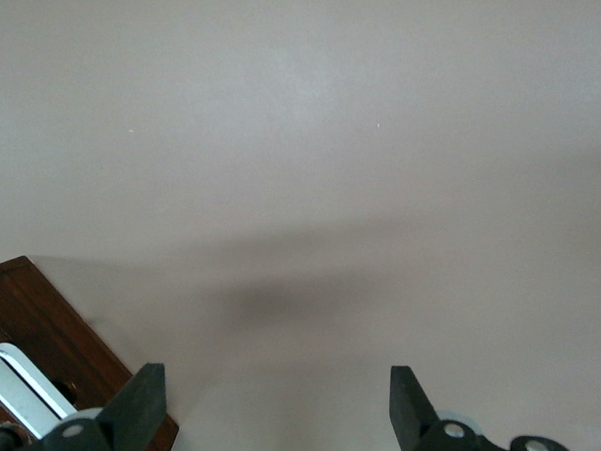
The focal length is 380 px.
So how far is the bar handle at pixel (x=21, y=396) from the spot at pixel (x=508, y=351)?
A. 31.1 cm
B. 139.3 cm
C. 65.8 cm
C
Give me the range from the camera to the bar handle at pixel (x=21, y=396).
A. 19.8 cm
B. 41.2 cm
C. 28.5 cm
D. 13.7 cm
B
Depth to the spot at pixel (x=508, y=351), please.
A. 163.2 cm
B. 59.7 cm
C. 98.7 cm
B
